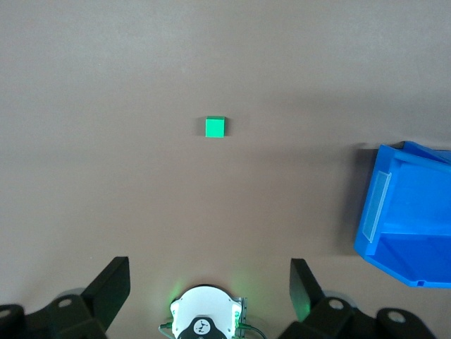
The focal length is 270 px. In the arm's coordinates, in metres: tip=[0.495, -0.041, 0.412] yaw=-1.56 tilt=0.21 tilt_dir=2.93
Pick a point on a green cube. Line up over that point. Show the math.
Green cube: at (215, 123)
Going straight down, the gripper lands at: (231, 144)
Error right in the picture ~ -0.030 m
Error up in the picture ~ 0.045 m
Picture right, in the arm's axes = (cos(yaw), sin(yaw)) = (cos(-1.56), sin(-1.56)) = (0.011, -1.000)
Picture up, in the arm's axes = (-sin(yaw), cos(yaw)) = (1.000, 0.011)
Move = error right * picture right + error up * picture up = -0.030 * (0.011, -1.000) + 0.045 * (1.000, 0.011) = (0.045, 0.030) m
Goal = tip + move = (0.495, -0.041) + (0.045, 0.030) = (0.540, -0.011) m
Distance to move = sqrt(0.045**2 + 0.030**2) = 0.054 m
Already lined up (within 0.02 m)? 0.054 >= 0.02, so no
